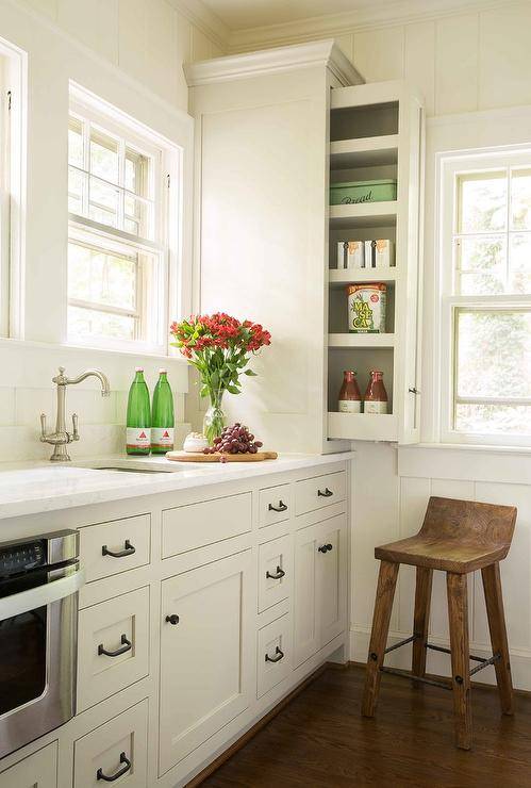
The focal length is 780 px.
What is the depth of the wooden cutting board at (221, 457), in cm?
277.0
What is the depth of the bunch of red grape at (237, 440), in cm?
284.0
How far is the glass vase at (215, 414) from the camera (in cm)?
306.1
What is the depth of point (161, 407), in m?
3.037
